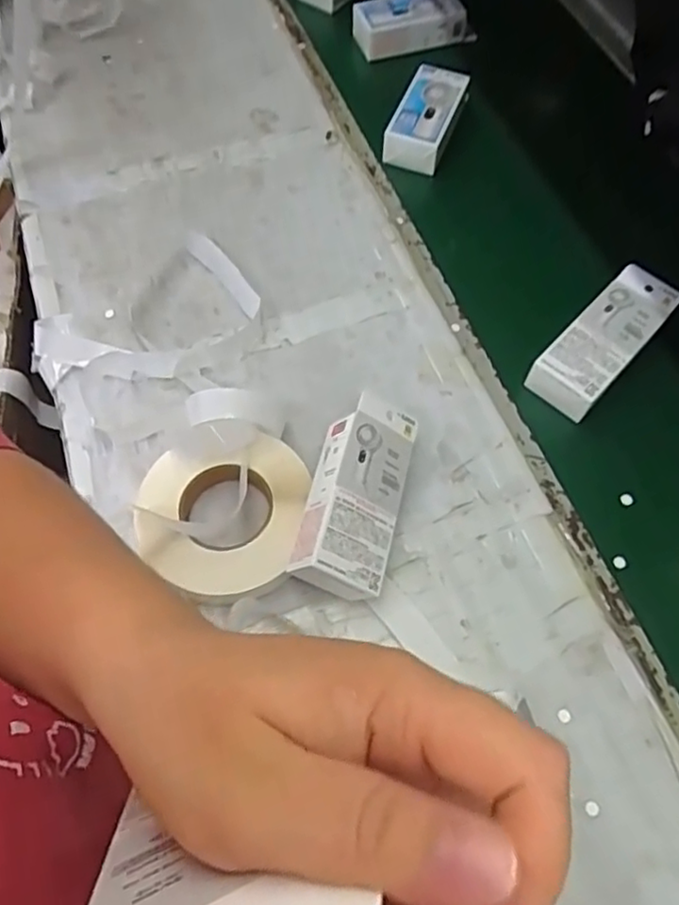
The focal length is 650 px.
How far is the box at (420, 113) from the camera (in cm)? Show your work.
Endpoints: (447, 69), (402, 168)
Actual span ≈ 14.0 cm
Span in the image = √((447 - 402)² + (168 - 69)²) = 109 px
Distance = focal length · actual span / span in the image = 650 · 14.0 / 109 = 83.5 cm
